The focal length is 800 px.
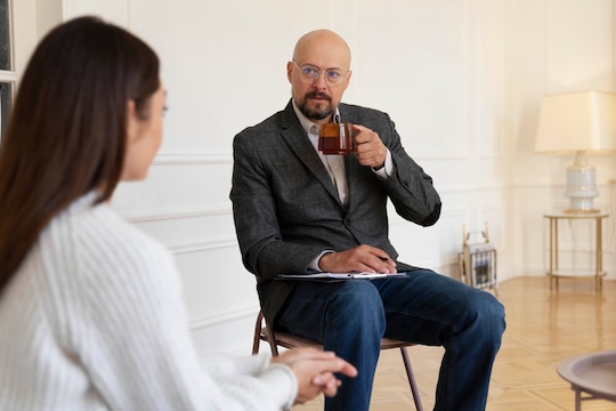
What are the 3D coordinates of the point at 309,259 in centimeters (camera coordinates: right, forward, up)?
(1, 234, -16)

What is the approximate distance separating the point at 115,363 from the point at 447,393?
1.39m

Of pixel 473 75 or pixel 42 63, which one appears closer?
pixel 42 63

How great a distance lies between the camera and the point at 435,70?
216 inches

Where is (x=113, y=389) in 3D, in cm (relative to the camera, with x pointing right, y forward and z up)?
(-26, 107, -24)

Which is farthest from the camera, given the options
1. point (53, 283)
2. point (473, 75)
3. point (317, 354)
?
point (473, 75)

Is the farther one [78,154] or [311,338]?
[311,338]

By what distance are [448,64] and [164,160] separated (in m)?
2.86

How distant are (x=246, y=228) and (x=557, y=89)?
462 centimetres

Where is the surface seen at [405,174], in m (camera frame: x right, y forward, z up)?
(0.31, 2.56, 0.10)

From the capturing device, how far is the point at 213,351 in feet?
12.2

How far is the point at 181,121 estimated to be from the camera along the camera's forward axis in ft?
11.6

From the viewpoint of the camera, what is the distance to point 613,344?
424 cm

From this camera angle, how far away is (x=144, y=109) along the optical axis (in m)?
1.17

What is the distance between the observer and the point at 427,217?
2652mm

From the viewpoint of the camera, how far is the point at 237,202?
2505mm

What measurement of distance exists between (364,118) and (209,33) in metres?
1.20

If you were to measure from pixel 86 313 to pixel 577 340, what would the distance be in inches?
147

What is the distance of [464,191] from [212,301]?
2.75 m

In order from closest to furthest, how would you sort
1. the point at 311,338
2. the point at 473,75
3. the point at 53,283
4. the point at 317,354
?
1. the point at 53,283
2. the point at 317,354
3. the point at 311,338
4. the point at 473,75

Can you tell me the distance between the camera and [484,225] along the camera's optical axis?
6179mm

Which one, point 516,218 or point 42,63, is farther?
point 516,218

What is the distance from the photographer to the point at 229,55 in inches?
148
